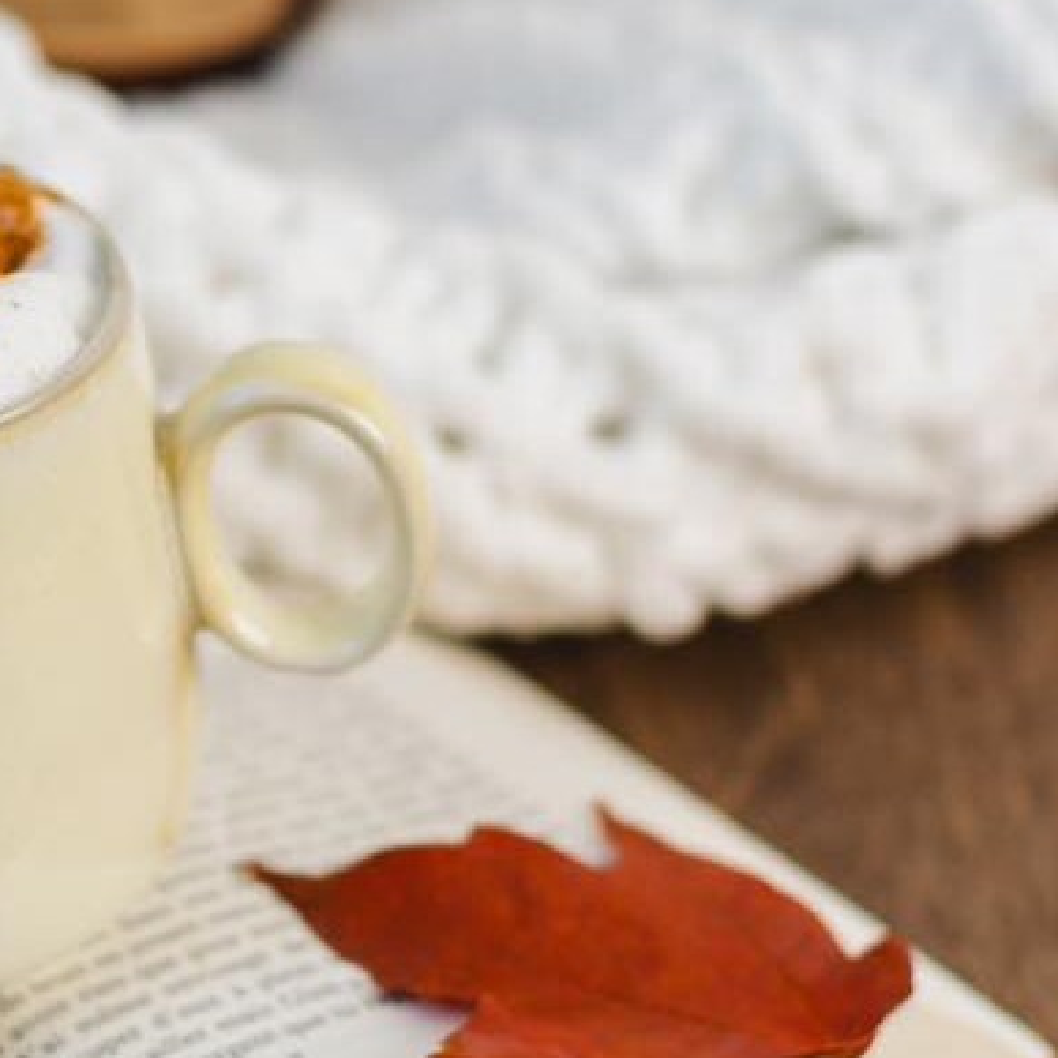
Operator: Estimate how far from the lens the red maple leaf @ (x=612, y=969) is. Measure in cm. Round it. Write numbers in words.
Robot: Sixty-six centimetres.
